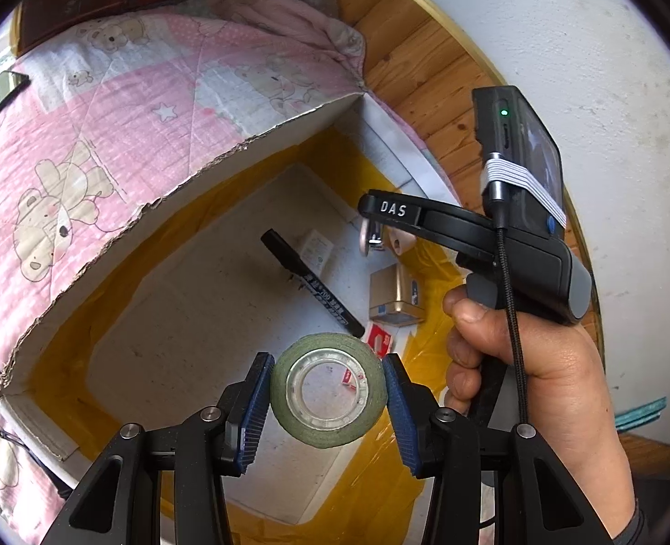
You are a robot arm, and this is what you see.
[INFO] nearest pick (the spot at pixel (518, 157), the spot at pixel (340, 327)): The spot at pixel (518, 157)
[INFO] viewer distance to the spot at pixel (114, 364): 6 in
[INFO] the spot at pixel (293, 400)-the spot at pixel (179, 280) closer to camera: The spot at pixel (293, 400)
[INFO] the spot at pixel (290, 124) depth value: 6 in
